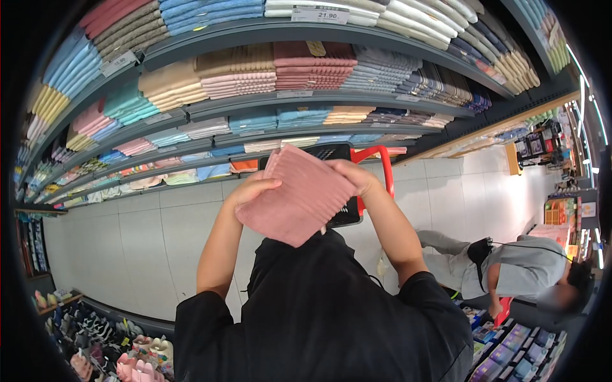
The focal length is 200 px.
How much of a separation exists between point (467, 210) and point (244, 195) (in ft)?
9.08

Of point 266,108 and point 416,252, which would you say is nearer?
point 416,252

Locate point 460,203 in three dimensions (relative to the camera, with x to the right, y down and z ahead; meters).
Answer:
(1.916, 0.102, 2.034)

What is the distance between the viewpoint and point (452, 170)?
2064 mm

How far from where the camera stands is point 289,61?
0.36 m

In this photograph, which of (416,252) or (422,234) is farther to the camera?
(422,234)

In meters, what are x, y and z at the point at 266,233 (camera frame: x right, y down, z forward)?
(-0.097, 0.077, 0.391)

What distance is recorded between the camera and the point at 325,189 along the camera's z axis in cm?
39.0

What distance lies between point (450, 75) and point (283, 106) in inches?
26.90

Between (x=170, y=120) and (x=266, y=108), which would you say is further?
(x=266, y=108)

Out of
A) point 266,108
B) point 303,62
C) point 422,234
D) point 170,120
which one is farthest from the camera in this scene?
point 422,234

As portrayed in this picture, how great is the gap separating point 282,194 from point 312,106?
0.41 meters

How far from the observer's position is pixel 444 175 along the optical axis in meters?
1.97

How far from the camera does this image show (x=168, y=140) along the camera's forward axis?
0.65 meters

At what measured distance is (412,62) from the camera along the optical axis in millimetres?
392

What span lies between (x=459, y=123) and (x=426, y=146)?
13.62 inches

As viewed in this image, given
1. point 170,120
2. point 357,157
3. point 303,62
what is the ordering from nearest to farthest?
1. point 303,62
2. point 170,120
3. point 357,157

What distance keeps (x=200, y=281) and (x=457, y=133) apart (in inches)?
51.71

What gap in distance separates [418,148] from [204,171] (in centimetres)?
154.4

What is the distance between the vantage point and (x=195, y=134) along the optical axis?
2.213 feet

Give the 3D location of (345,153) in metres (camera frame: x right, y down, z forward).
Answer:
(0.161, -0.217, 0.993)

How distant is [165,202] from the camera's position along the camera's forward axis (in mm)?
1409

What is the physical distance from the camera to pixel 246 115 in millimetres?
675
